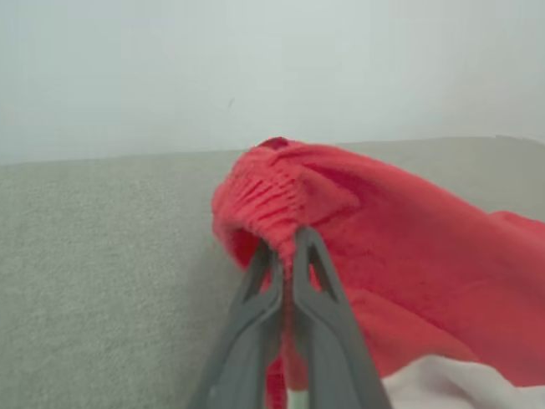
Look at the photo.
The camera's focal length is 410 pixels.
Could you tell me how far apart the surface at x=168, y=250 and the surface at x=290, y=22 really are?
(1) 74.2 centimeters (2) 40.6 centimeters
(2)
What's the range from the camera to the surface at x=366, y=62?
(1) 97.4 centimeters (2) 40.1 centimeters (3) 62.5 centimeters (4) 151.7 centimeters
(3)
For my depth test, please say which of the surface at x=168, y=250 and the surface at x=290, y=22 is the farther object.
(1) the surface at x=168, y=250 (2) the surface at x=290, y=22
(2)
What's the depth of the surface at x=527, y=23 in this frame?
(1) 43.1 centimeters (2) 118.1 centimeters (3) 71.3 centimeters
(3)
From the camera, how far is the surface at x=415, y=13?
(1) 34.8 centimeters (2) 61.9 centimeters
(2)
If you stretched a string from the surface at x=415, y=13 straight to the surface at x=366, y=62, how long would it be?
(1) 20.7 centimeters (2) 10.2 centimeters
(2)
